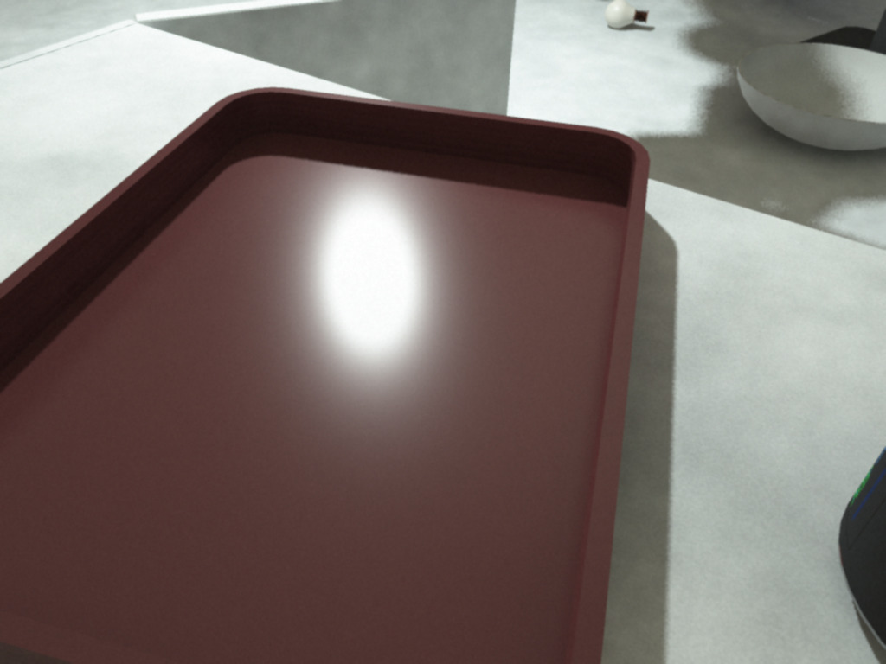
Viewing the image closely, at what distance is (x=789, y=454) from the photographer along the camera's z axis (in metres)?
0.184

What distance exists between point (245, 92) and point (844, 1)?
42.24 inches

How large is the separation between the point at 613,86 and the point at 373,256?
65.1cm

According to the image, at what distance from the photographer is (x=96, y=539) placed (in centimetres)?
15.9

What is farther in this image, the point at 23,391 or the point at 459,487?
the point at 23,391

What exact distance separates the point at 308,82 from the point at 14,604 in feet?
0.903

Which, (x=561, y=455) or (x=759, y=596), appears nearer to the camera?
(x=759, y=596)

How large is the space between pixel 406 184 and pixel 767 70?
64.5 centimetres

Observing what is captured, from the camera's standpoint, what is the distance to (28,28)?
2.985 feet

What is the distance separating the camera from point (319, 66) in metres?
0.476

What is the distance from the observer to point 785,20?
979 millimetres

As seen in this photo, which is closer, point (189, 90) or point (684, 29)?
point (189, 90)

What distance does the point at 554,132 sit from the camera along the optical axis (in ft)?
0.907

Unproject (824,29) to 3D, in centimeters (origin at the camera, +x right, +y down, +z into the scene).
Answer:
(50.4, -40.0, 95.3)

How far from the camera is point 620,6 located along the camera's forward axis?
91.9cm

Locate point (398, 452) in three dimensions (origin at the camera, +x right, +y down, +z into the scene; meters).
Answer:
(-0.011, 0.030, 0.179)

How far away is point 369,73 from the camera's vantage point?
492 mm
